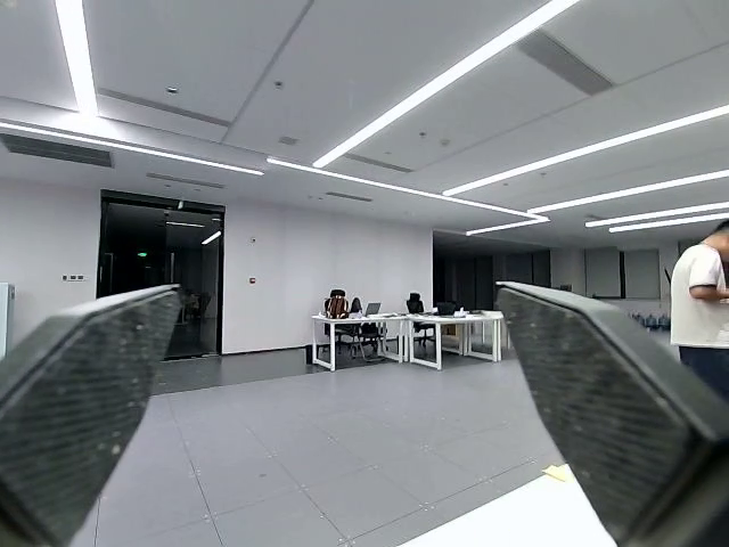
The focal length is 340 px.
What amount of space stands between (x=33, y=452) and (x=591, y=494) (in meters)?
0.117

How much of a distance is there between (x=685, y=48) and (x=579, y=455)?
3.310m

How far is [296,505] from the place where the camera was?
5.868 ft

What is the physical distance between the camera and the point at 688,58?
2246 millimetres

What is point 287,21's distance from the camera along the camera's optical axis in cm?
203.3

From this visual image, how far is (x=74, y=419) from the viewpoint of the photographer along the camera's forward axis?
0.238ft

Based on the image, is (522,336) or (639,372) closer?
(639,372)

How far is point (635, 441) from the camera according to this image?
0.066 metres

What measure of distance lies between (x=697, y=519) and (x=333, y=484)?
220.8 cm

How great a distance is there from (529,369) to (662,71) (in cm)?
344.4

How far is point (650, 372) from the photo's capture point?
6.4cm

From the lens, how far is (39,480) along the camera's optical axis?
0.065 metres

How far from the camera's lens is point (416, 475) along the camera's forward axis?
2.061 meters

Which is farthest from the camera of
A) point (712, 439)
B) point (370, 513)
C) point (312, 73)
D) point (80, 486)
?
point (312, 73)

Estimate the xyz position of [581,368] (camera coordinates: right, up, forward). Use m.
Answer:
(0.049, -0.018, 0.076)

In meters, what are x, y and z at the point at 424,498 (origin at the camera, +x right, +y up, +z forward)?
(0.344, -1.130, 1.842)

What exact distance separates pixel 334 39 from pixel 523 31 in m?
1.120

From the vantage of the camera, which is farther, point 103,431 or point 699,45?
point 699,45

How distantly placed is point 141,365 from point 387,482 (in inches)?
86.50

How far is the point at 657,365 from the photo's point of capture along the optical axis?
65mm

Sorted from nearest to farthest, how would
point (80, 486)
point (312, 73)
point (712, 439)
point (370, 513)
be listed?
point (712, 439), point (80, 486), point (370, 513), point (312, 73)

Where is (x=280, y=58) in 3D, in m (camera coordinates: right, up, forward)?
(-0.536, 1.552, 2.355)
